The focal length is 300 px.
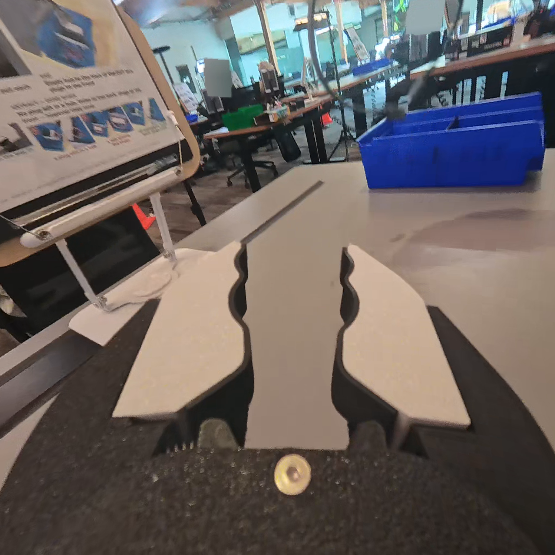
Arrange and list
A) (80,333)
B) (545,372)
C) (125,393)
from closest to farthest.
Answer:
(125,393), (545,372), (80,333)

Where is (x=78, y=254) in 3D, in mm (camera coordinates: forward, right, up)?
(1089, -690, 83)

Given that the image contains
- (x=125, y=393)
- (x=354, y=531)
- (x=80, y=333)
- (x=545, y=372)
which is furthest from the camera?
(x=80, y=333)

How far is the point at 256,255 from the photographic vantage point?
0.505 meters

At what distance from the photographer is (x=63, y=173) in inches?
13.84

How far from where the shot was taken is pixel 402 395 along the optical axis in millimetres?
65

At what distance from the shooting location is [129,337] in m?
0.082

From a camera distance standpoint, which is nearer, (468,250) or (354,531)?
(354,531)

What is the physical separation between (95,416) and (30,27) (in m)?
0.462

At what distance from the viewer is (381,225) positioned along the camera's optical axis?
473 millimetres

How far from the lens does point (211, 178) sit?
4445 millimetres

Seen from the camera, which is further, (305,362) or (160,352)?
(305,362)

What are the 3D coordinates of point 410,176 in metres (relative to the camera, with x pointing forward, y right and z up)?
(0.546, 0.255, 0.193)

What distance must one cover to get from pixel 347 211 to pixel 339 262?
0.570ft

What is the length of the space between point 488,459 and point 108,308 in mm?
509

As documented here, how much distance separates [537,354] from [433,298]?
0.331 ft

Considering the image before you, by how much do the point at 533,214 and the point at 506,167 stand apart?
11.0 cm

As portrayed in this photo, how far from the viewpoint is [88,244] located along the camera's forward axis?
1.110 meters

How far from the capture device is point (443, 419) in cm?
6.1

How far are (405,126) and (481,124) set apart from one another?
156 mm

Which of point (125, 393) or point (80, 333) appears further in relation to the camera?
point (80, 333)

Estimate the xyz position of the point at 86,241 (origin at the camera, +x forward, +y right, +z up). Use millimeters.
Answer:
(1105, -672, 131)

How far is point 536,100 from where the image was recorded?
0.514 metres
